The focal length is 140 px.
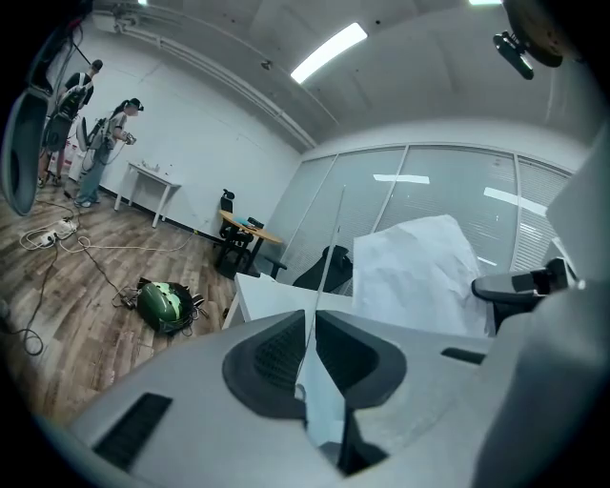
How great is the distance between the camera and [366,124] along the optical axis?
183.5 centimetres

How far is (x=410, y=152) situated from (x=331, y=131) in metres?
1.94

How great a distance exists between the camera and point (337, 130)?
2.36 meters

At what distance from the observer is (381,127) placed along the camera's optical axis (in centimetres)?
159.7

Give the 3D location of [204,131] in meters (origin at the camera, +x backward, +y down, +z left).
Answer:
(-1.846, -1.961, 1.821)

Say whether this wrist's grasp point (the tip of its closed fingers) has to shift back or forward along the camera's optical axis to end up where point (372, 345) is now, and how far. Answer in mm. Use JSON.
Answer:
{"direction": "back", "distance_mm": 48}

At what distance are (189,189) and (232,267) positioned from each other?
164.0 cm

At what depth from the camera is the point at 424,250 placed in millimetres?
169

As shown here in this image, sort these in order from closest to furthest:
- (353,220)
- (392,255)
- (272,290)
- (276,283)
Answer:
(392,255) < (272,290) < (276,283) < (353,220)

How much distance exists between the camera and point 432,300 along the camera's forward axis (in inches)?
5.04

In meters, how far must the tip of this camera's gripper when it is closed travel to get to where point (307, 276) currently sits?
1.23

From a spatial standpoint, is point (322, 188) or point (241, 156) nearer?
point (322, 188)

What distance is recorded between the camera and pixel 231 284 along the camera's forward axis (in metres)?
1.66

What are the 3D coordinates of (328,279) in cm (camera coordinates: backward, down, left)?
(-110.0, 30.0, -16.4)

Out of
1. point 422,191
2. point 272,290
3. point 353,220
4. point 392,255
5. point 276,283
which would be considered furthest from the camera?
point 353,220

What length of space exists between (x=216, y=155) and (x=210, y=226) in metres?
1.32

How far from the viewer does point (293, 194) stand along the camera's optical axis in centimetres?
257.2

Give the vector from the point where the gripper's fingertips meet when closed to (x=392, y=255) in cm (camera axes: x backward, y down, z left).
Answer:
(-7.7, -3.3, -11.3)

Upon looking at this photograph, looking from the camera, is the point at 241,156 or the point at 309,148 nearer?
the point at 241,156

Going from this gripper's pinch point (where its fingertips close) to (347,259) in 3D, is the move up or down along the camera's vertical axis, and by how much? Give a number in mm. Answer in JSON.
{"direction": "down", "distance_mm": 107}

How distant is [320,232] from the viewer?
1715 mm

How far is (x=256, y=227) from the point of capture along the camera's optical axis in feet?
6.85

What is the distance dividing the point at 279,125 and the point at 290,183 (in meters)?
1.29

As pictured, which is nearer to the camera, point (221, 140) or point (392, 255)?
point (392, 255)

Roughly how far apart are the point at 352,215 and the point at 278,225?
1.43m

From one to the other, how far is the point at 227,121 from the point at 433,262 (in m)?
3.32

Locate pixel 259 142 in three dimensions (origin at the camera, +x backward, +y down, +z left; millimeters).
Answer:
(-2426, -1948, 935)
